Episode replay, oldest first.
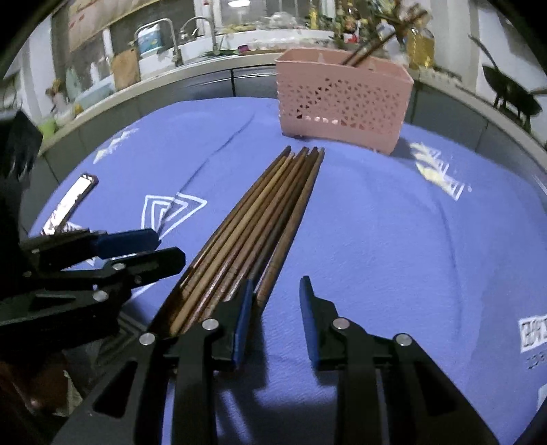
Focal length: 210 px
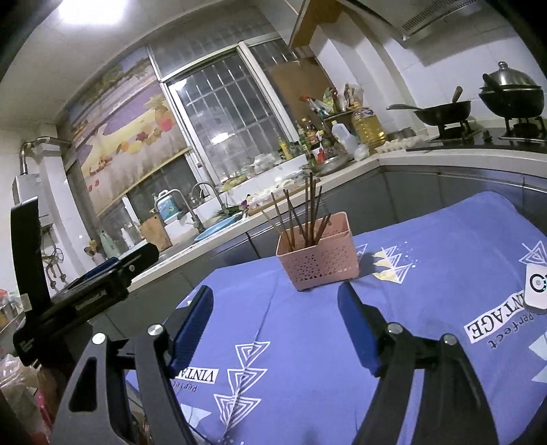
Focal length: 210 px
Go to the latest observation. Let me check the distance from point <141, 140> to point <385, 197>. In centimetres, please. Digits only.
172.5
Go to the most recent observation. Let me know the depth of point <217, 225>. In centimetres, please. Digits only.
116.4
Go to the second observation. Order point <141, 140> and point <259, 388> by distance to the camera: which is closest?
point <259, 388>
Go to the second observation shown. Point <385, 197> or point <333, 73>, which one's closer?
point <385, 197>
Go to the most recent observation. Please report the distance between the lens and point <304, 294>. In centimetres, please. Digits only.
45.8
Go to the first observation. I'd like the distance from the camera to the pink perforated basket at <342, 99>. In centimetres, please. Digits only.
19.7
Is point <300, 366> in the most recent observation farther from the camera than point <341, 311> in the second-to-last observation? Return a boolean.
true
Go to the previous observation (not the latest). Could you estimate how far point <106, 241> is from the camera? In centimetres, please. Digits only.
11.5
